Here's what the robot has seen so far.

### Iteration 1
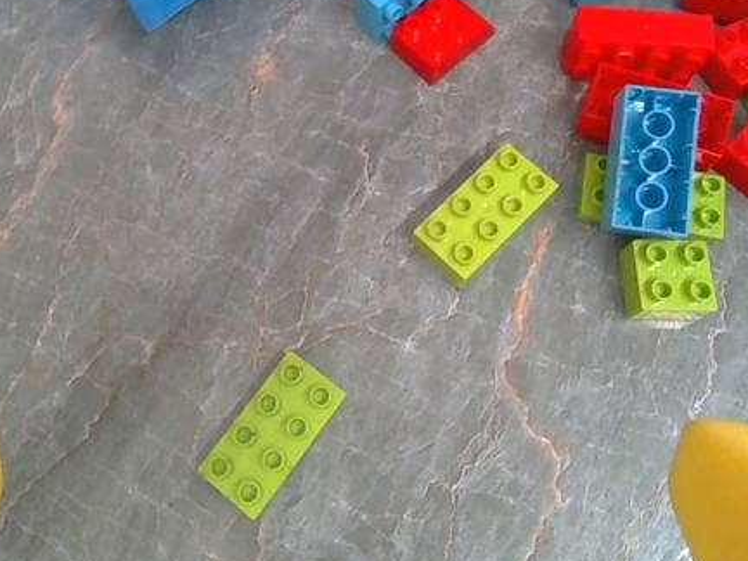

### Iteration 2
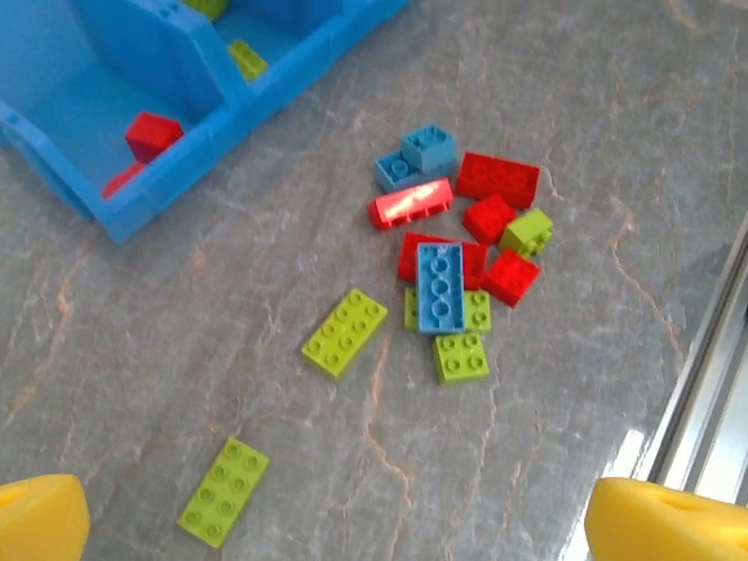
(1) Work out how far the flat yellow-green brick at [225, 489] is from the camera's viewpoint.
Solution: 332 mm
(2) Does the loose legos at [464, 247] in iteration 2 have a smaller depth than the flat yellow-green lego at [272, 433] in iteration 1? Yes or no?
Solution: No
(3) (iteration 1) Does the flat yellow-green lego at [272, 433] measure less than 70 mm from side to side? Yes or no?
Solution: Yes
